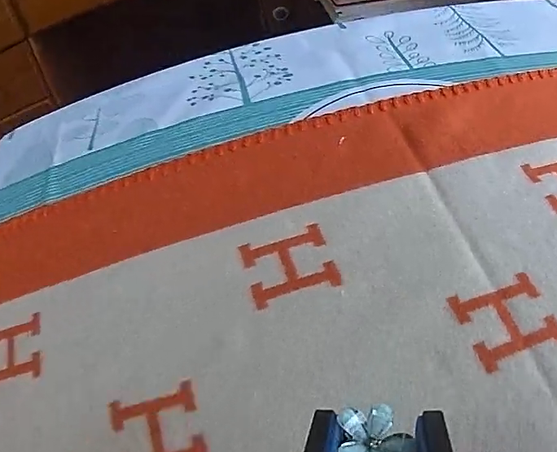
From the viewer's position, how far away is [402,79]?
0.362 metres

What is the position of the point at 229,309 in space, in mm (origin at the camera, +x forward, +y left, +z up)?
(251, 26, -41)

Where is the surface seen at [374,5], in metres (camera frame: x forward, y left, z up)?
(0.752, -0.140, 0.364)

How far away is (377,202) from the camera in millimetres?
279

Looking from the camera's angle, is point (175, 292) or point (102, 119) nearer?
point (175, 292)

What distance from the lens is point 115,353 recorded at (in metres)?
0.247

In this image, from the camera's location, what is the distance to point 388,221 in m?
0.269

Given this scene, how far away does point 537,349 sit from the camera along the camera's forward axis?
20.2cm

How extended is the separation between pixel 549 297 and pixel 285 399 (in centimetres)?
13.8

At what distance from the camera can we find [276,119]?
0.351 m

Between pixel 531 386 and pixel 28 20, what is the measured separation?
1.103 meters

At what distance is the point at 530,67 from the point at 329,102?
6.58 inches

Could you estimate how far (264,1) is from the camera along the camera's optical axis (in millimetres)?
1014

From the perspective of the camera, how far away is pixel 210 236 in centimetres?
28.7

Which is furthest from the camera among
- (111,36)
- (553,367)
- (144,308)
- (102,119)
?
(111,36)

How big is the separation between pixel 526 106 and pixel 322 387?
0.246 m

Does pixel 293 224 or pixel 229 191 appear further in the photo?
pixel 229 191

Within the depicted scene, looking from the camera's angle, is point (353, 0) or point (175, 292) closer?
point (175, 292)

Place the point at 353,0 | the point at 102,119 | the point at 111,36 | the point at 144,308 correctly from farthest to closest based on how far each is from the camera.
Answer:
1. the point at 111,36
2. the point at 353,0
3. the point at 102,119
4. the point at 144,308

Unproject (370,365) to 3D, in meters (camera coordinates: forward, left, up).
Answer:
(0.216, -0.040, -0.063)

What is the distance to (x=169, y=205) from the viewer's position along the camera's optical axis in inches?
12.22

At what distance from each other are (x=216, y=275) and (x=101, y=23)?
0.967 meters

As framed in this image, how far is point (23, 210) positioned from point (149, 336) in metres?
0.175
